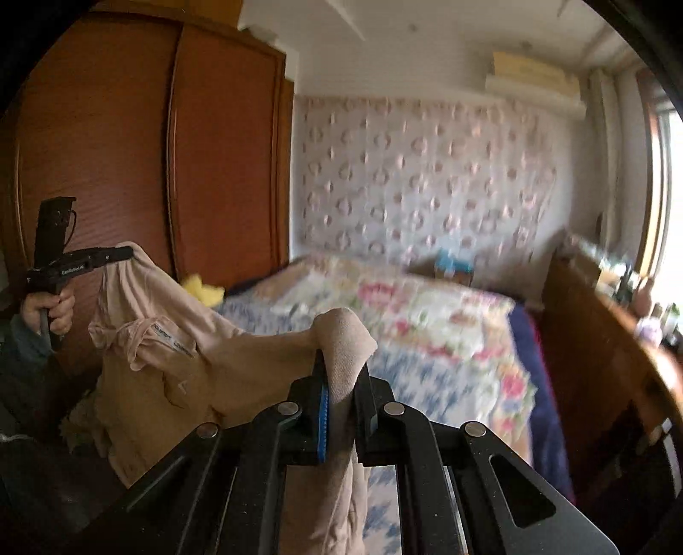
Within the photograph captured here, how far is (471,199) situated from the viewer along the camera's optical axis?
1.79 m

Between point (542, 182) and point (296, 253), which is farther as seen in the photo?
point (296, 253)

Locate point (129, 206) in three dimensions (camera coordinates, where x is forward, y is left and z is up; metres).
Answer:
(0.672, 0.730, 0.299)

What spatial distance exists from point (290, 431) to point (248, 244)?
4.452 ft

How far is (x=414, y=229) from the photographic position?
2.07m

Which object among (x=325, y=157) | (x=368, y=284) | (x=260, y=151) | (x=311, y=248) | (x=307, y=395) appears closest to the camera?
(x=307, y=395)

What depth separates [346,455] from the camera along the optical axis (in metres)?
0.08

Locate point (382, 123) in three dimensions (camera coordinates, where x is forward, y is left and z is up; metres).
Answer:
(1.823, -0.360, 1.380)

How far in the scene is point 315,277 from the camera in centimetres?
145.7

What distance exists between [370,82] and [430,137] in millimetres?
727

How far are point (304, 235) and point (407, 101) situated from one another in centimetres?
155.5

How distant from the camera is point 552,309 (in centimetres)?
152.4

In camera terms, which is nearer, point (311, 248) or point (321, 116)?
point (321, 116)

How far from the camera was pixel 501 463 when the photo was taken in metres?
0.05

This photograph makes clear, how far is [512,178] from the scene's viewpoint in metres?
1.58

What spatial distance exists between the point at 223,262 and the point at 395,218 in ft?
4.74

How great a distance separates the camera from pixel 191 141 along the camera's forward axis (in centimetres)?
80.1
